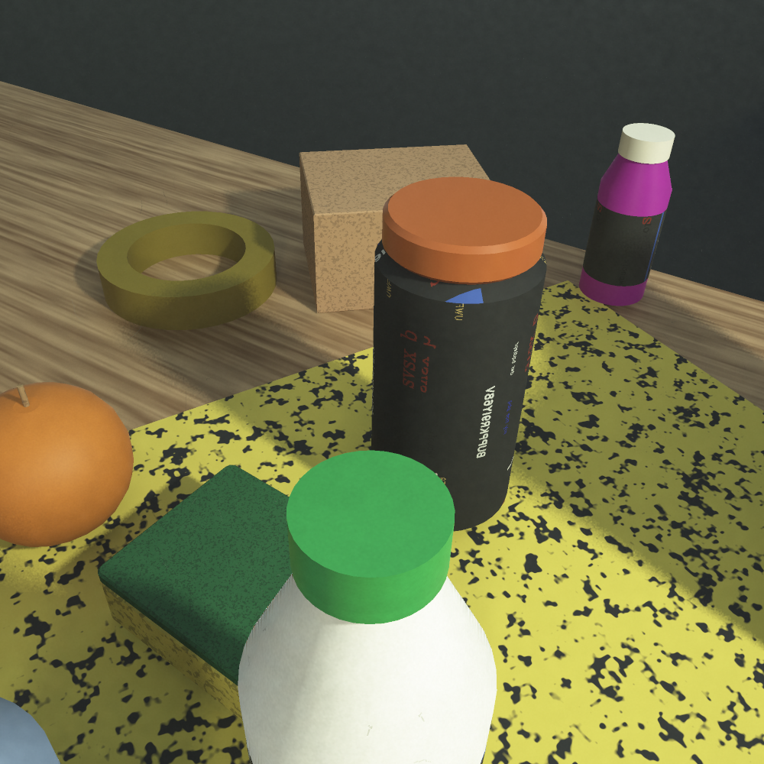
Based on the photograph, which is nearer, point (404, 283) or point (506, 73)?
point (404, 283)

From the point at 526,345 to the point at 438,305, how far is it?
0.151 ft

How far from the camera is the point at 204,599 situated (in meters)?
0.29

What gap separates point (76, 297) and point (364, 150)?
0.21m

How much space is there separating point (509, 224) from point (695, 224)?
6.006ft

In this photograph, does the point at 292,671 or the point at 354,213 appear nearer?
the point at 292,671

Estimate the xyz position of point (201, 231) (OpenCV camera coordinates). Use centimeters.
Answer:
(-12.6, -10.5, 53.9)

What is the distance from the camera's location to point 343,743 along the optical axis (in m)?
0.14

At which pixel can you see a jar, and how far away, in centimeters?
(456, 331), 27.8 centimeters

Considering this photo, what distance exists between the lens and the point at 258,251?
506 millimetres

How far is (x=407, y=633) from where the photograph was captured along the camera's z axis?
0.463 feet

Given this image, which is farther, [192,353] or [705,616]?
[192,353]

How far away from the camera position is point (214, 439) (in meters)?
0.40

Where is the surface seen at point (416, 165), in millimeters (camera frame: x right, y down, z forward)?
(23, -143, 509)

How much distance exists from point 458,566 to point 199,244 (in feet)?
1.04

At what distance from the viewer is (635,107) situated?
2.58m

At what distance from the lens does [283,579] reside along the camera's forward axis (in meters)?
0.29

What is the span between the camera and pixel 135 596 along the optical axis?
286mm
